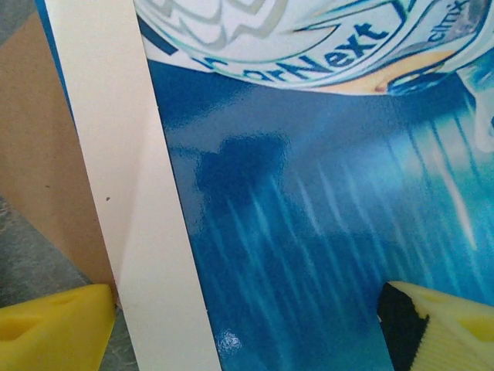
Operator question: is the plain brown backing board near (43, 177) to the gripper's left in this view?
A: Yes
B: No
A
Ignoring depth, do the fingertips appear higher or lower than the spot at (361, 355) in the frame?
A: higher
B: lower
A
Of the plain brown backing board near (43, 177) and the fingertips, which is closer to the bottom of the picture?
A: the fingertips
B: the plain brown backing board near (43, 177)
A
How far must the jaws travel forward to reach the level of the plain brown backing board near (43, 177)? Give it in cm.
1.4 centimeters
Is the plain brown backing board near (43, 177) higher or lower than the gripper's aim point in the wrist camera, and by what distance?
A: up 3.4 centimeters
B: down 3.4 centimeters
A
